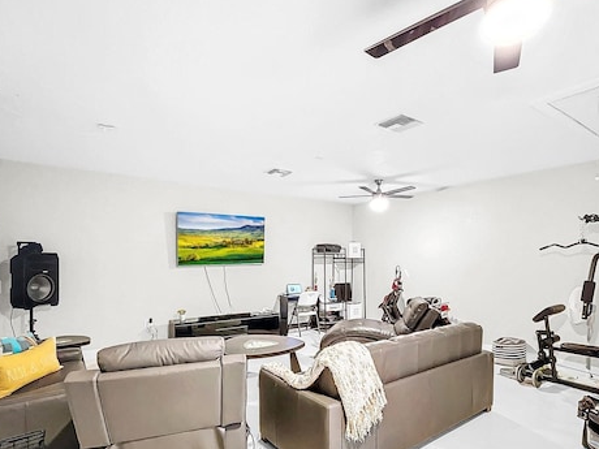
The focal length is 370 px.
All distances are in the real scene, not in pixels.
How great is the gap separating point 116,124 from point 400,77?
7.99ft

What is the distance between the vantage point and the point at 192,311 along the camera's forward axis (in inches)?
232

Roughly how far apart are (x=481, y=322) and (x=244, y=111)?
14.9ft

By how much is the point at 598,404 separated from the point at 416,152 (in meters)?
2.79

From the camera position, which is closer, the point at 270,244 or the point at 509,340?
the point at 509,340

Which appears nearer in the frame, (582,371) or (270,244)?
(582,371)

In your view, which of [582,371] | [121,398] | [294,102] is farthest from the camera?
[582,371]

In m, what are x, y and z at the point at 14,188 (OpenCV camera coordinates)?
(-3.42, -0.41, 4.85)

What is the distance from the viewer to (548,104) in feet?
8.59

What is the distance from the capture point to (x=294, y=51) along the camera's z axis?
6.95 feet

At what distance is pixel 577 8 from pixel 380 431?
2532mm

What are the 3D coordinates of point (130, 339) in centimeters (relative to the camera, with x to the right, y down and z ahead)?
(-236, 165, 532)

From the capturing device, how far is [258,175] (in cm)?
515

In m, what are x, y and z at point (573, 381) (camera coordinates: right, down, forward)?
(3.03, 1.74, 3.63)

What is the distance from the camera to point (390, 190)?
19.0 feet

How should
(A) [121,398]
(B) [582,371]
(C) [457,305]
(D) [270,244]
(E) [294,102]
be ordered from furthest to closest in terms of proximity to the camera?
(D) [270,244], (C) [457,305], (B) [582,371], (E) [294,102], (A) [121,398]

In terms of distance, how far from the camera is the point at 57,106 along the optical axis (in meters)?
3.04

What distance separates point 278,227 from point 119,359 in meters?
4.93

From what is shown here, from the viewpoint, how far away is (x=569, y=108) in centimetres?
269

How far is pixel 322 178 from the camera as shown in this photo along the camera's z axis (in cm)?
530

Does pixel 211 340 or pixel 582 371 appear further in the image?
pixel 582 371

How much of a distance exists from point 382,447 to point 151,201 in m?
4.73

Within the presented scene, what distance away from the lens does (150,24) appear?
6.40 feet
